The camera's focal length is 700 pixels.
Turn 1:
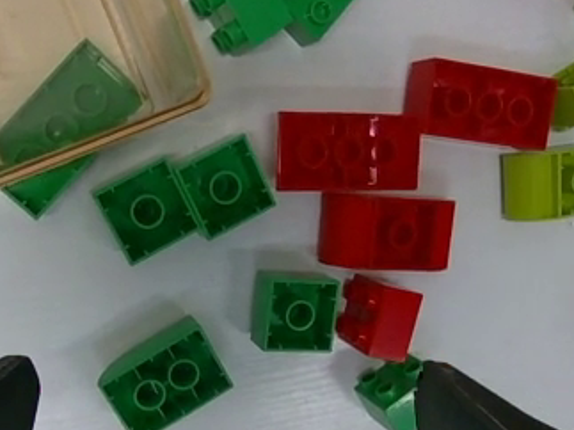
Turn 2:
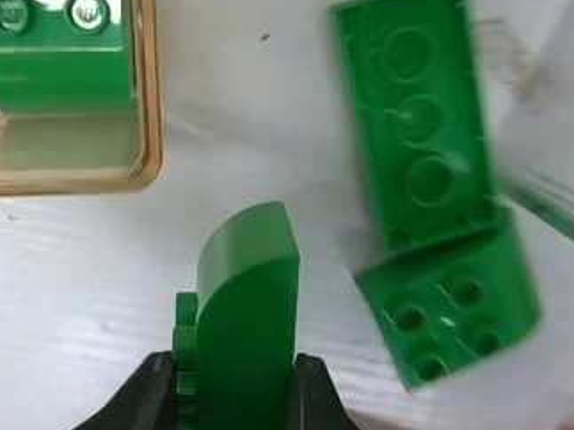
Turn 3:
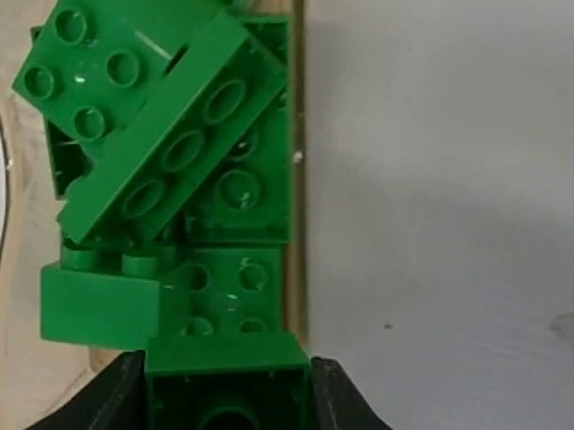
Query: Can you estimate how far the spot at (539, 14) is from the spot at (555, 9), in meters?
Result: Looks like 0.004 m.
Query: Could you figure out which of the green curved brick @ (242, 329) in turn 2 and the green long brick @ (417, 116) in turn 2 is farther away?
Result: The green long brick, by depth.
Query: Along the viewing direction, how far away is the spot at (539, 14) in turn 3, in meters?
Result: Approximately 0.211 m.
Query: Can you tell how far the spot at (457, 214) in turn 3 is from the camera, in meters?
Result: Close to 0.220 m.
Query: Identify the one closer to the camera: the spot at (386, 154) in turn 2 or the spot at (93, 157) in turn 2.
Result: The closer one is the spot at (93, 157) in turn 2.
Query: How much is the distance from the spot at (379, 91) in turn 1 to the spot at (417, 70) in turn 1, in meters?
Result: Roughly 0.018 m in a straight line.
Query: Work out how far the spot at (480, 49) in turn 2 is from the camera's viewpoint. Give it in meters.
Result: Approximately 0.188 m.
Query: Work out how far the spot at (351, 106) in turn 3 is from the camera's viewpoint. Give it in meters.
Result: The camera is 0.217 m from the spot at (351, 106) in turn 3.
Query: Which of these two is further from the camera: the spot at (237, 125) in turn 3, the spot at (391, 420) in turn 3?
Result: the spot at (391, 420) in turn 3
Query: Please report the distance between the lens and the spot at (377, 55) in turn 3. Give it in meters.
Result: 0.215 m.
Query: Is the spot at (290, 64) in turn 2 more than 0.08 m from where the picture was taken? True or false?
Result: true
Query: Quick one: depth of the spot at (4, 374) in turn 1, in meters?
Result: I'd estimate 0.127 m.
